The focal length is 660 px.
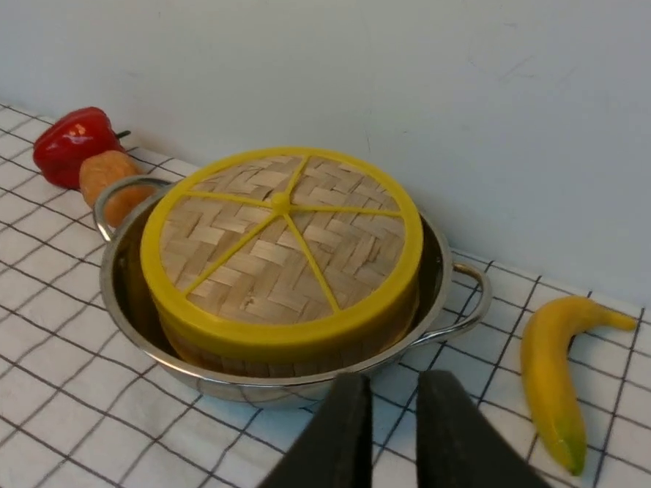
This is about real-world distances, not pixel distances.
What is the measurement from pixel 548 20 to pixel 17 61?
0.635 meters

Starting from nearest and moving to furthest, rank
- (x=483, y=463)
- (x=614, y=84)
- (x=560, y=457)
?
(x=483, y=463)
(x=560, y=457)
(x=614, y=84)

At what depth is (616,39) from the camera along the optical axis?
0.489m

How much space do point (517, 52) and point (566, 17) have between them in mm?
47

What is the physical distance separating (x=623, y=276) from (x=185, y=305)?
39.2cm

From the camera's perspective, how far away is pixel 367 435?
0.102 m

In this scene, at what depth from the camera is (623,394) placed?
52.3 cm

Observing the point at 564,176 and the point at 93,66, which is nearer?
the point at 564,176

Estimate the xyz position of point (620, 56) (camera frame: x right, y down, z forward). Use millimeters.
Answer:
(224, -143, 494)

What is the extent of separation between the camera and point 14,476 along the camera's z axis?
0.479 m

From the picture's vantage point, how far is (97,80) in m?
0.785

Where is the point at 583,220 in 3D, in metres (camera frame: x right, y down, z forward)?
(0.232, -0.021, 0.586)

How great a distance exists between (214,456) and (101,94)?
484mm

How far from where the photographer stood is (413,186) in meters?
0.657

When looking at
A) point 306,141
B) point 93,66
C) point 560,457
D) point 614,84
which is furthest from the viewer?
point 93,66

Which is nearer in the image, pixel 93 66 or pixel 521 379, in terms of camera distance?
pixel 521 379

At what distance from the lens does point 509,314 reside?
23.37 inches

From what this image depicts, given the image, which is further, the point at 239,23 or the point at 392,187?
the point at 239,23

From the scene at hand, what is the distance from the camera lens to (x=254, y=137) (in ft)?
2.360

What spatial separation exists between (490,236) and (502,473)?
1.916 feet

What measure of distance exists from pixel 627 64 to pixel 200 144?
0.459 m

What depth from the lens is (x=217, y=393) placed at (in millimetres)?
479

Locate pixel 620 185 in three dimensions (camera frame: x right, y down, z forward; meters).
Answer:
(0.251, -0.050, 0.551)
